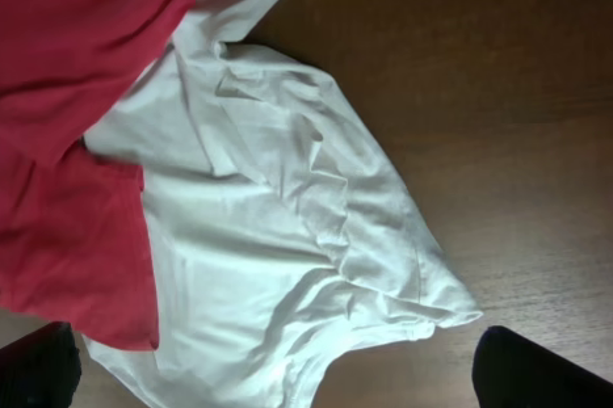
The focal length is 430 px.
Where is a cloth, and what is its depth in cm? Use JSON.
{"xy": [303, 276], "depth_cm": 38.3}
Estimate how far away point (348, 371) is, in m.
0.402
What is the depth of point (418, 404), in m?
0.399
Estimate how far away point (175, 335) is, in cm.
40.9
